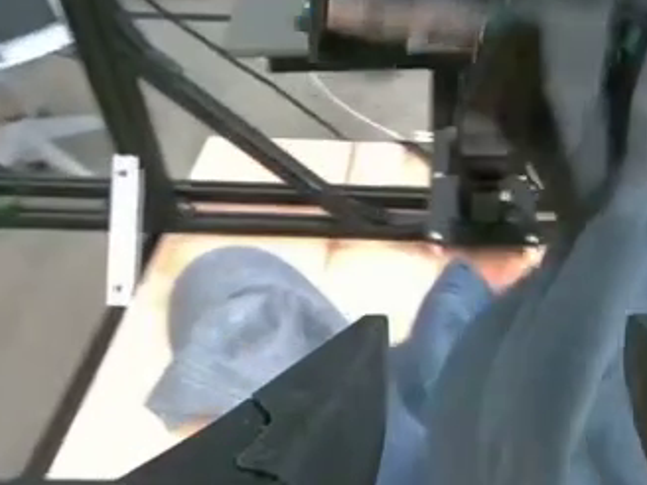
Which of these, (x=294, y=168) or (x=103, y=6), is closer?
(x=103, y=6)

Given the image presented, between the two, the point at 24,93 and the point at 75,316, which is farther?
the point at 24,93

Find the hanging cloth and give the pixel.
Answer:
(580,308)

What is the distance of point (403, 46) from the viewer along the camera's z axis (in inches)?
8.38

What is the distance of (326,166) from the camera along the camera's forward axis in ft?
2.76

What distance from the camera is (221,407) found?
0.55 m

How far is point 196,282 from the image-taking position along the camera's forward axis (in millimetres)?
657

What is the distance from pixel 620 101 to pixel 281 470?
0.15 metres

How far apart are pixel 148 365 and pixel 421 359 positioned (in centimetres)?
26.2

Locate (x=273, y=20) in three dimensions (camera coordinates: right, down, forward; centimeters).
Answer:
(-7.3, -34.3, 101.8)

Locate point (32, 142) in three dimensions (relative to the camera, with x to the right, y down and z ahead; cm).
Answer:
(-88.1, -31.2, 220.3)

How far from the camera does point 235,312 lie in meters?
0.60

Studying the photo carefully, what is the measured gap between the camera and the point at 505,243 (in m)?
0.69

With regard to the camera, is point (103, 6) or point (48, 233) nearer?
point (103, 6)

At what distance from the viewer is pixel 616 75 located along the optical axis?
0.17 m

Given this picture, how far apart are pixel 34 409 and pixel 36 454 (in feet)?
3.83

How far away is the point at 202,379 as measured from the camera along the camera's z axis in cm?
55.0

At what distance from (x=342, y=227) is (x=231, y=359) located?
234mm
